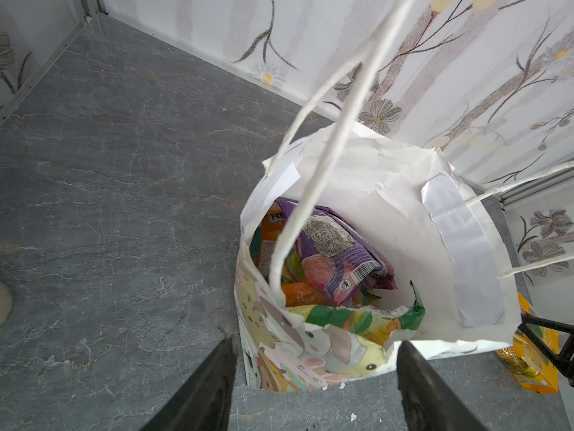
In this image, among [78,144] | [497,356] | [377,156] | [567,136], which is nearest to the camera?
[377,156]

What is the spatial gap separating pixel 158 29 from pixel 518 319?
67.5cm

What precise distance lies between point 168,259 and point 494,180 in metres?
0.952

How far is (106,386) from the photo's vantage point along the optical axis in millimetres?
282

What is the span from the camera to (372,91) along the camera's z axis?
1.760 ft

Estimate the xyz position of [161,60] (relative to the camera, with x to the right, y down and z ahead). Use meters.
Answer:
(-0.220, -0.259, 0.458)

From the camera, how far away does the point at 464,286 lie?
0.215 meters

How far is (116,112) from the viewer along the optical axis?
39.5cm

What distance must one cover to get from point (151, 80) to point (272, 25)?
0.236 m

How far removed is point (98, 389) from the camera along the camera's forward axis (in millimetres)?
279

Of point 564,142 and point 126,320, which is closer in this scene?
point 126,320

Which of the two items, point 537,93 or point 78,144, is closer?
point 78,144

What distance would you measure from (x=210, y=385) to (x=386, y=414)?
1.342 feet

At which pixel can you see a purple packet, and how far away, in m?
(337, 253), 0.234 m

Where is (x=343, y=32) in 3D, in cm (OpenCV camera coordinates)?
(11.0, -32.9, 44.7)

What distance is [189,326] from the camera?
32.3 centimetres

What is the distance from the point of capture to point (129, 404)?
11.09 inches

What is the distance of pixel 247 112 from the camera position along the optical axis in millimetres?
483
